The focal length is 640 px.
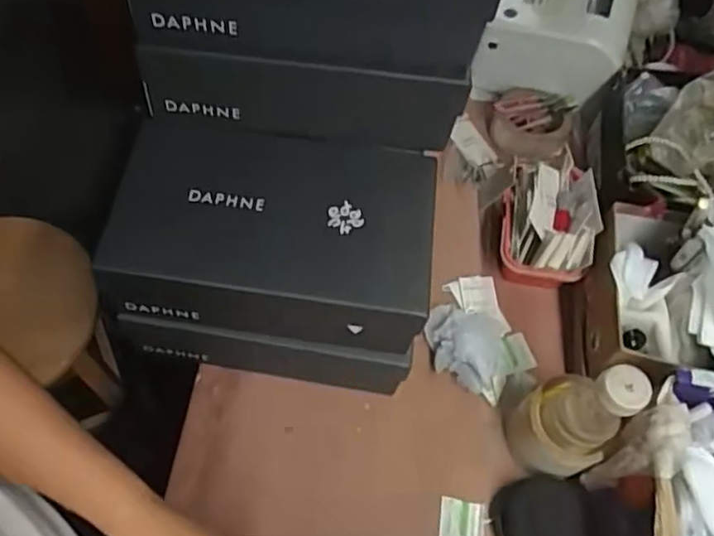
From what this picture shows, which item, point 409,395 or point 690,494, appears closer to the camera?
point 690,494

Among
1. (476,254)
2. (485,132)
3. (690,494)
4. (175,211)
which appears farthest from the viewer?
(485,132)

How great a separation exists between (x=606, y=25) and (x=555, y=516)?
2.048 feet

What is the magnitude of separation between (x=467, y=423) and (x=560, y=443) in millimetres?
102

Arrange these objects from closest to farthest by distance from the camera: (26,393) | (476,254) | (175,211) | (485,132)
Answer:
(26,393), (175,211), (476,254), (485,132)

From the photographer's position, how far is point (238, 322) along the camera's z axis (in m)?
0.62

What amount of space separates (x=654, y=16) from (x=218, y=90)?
74.2 centimetres

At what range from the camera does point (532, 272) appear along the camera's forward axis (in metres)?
0.76

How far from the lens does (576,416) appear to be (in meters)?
0.64

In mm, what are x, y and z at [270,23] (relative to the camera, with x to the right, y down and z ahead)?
(-73, -202, 530)

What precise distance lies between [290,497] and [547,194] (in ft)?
1.49

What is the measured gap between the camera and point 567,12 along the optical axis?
2.905ft

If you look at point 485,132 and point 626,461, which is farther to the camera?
point 485,132

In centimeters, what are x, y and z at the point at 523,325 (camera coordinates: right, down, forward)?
(20.6, 7.3, 81.7)

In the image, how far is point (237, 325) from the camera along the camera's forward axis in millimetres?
627

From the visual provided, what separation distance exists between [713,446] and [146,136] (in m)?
0.60

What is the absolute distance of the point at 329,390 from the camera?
0.71 meters

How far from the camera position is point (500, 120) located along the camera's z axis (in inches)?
36.05

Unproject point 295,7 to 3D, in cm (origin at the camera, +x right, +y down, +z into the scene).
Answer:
(-5.0, -21.0, 51.7)

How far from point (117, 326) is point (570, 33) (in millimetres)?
687

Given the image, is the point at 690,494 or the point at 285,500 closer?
the point at 690,494

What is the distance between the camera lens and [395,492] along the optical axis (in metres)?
0.67

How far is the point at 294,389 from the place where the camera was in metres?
0.70
